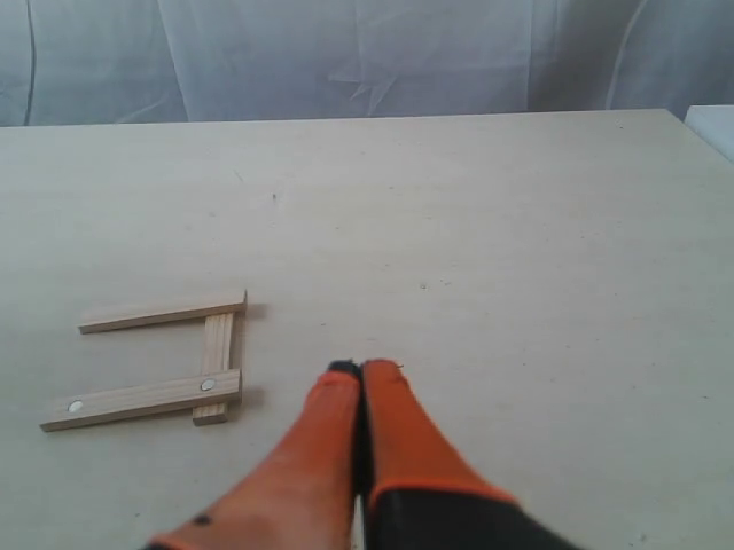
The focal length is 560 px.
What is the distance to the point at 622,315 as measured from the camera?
15.33 inches

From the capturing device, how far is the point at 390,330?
38.3 cm

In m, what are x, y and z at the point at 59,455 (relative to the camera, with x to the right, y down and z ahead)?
(-0.168, 0.112, 0.313)

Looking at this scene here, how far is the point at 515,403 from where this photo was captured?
332 mm

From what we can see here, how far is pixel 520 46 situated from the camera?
0.741m

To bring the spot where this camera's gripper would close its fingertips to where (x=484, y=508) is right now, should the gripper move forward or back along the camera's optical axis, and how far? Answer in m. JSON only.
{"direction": "back", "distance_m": 0.052}

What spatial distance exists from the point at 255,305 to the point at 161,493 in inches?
5.74

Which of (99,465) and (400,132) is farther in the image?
(400,132)

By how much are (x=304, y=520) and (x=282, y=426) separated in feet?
0.894

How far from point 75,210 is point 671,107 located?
75.8 cm

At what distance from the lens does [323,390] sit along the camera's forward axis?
3.95 inches

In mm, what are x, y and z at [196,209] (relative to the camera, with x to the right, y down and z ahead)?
(-154, -39, 518)

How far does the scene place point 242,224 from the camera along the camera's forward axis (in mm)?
494

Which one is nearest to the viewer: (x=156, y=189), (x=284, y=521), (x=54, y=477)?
(x=284, y=521)

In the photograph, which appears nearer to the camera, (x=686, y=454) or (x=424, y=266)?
(x=686, y=454)

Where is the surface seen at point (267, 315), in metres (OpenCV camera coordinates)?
(-0.069, 0.045, 0.399)

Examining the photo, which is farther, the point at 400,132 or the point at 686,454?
the point at 400,132

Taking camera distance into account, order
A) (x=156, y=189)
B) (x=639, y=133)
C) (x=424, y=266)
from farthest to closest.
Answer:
(x=639, y=133), (x=156, y=189), (x=424, y=266)

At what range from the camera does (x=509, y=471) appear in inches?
11.72

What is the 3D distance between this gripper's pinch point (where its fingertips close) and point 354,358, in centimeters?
24.6

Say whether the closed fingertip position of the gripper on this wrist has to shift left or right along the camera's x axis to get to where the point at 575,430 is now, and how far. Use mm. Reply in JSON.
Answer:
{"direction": "right", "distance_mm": 117}

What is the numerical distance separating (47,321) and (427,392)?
0.885ft

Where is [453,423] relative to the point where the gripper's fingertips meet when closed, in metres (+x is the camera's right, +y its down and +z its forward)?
(0.050, 0.065, 0.202)

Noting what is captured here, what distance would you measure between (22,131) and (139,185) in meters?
0.223

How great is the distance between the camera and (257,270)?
1.444ft

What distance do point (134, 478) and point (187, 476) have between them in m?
0.028

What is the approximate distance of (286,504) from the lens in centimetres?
6.7
